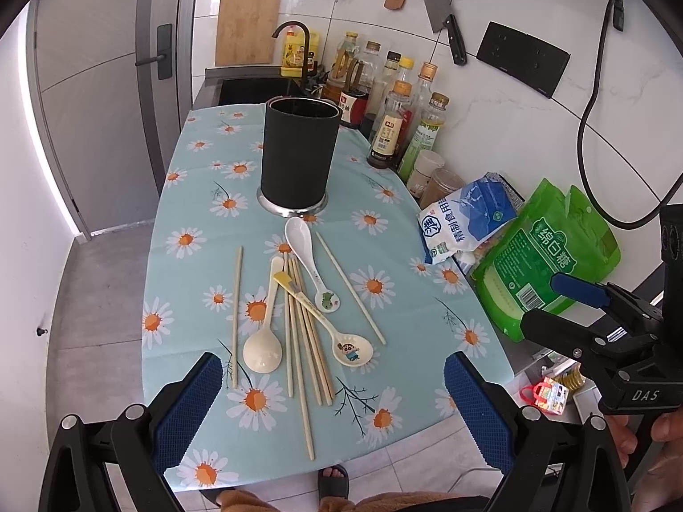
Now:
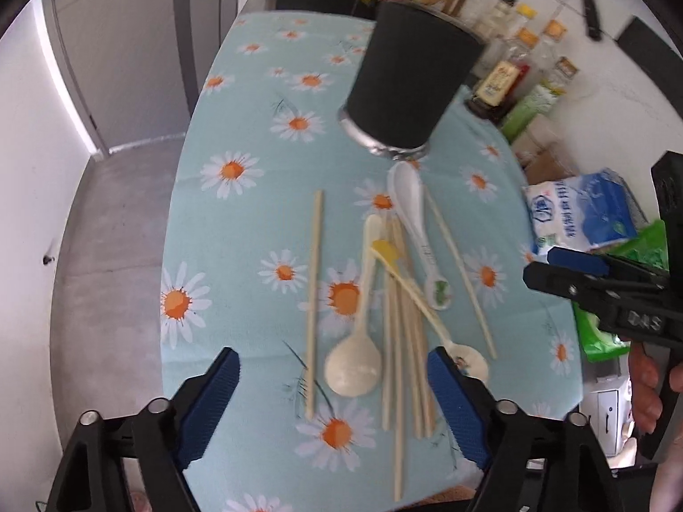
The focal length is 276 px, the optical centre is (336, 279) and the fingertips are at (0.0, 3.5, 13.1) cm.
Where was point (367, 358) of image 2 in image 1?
[272, 346]
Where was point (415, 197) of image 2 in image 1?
[306, 241]
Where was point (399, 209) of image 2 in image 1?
[294, 251]
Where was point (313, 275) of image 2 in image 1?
[236, 299]
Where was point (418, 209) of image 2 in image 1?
[309, 249]
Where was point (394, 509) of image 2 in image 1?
[313, 470]
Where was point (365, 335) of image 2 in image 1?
[269, 332]
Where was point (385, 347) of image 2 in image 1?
[285, 339]
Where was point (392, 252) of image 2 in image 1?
[288, 279]
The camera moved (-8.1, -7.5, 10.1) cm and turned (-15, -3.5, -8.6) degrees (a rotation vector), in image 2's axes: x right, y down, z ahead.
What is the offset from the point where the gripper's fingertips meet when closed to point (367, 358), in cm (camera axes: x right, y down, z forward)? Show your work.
Match in image 1: (272, 346)
Lens distortion: small
Corrected for the turn = (272, 346) rotated by (15, 3.5, 8.6) degrees = (287, 264)
Disparity in y = 264 - 358 = -94 px
Pixels from centre = 264 - 279 = -15 px
Depth = (focal length * move down - pixels from centre * move ahead) / disparity = (276 * (-7.5) - (-15) * 10.1) / (-94) = (-2070 - (-151.5)) / (-94) = -1918.5 / (-94) = 20.4 cm
Right of the camera ≈ 2.4 cm
Down from the camera ≈ 6.1 cm
Offset = (right, down, depth) - fingertips = (2.4, 6.1, 20.4) - (0.0, 3.5, 13.1) = (2.4, 2.6, 7.3) cm
Between the fingers? no
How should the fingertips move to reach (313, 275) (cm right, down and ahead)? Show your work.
Match in image 1: (236, 299)
Lens distortion: small
Corrected for the turn = (236, 299) rotated by (15, 3.5, 8.6) degrees = (256, 213)
Disparity in y = 213 - 275 = -62 px
Pixels from centre = 213 - 279 = -66 px
Depth = (focal length * move down - pixels from centre * move ahead) / disparity = (276 * (-7.5) - (-66) * 10.1) / (-62) = (-2070 - (-666.6)) / (-62) = -1403.4 / (-62) = 22.6 cm
Right of the camera = (x - centre x) * depth / focal length = (313 - 336) * 22.6 / 276 = -1.9 cm
Down from the camera = (y - centre y) * depth / focal length = (275 - 279) * 22.6 / 276 = -0.3 cm
Offset = (right, down, depth) - fingertips = (-1.9, -0.3, 22.6) - (0.0, 3.5, 13.1) = (-1.9, -3.8, 9.5) cm
Between the fingers? no
